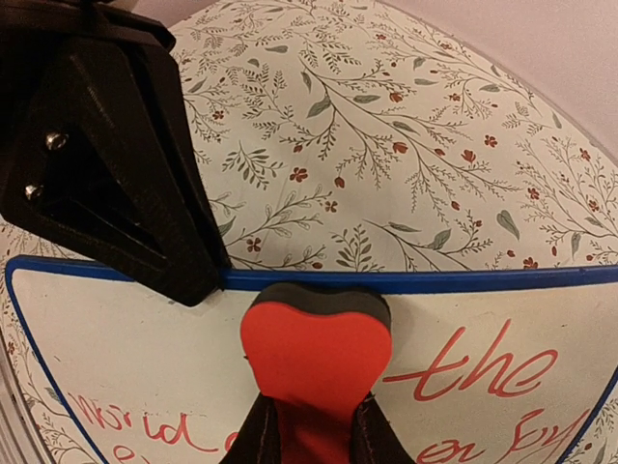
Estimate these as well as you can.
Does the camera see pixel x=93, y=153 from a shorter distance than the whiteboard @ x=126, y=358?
Yes

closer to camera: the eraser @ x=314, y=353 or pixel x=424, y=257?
eraser @ x=314, y=353

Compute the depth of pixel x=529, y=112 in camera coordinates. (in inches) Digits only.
13.1

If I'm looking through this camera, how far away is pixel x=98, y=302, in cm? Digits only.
10.6

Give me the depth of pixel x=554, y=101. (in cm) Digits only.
34.4

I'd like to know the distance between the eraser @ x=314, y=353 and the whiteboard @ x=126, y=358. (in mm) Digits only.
90

